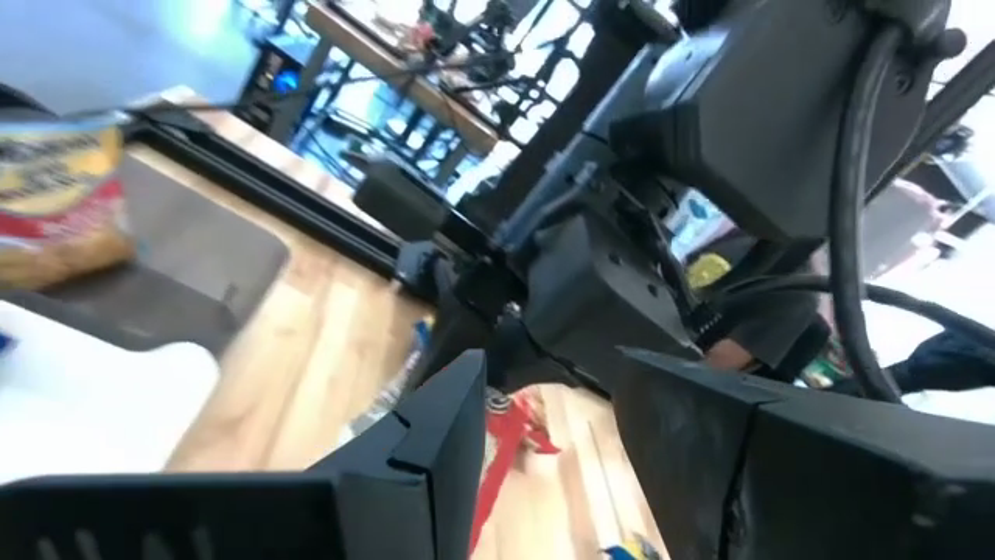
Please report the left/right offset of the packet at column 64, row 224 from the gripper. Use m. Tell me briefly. 0.296 m left, approximately.
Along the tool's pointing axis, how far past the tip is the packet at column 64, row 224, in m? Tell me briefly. 0.220 m along the approach axis.
